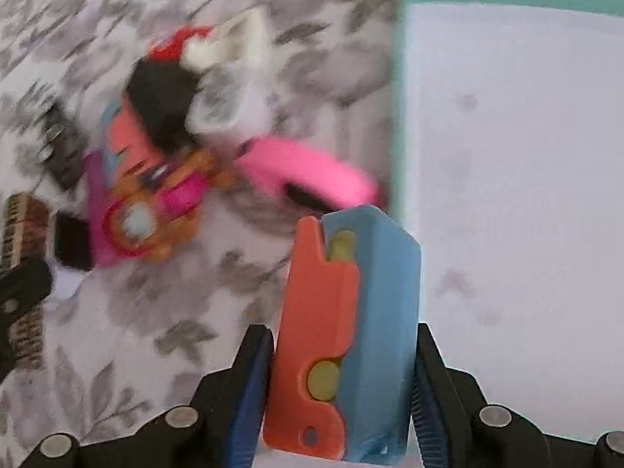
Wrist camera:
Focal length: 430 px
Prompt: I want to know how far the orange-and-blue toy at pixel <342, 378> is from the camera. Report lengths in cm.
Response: Around 9.6 cm.

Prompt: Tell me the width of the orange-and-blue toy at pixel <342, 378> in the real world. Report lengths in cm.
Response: Around 3.4 cm.

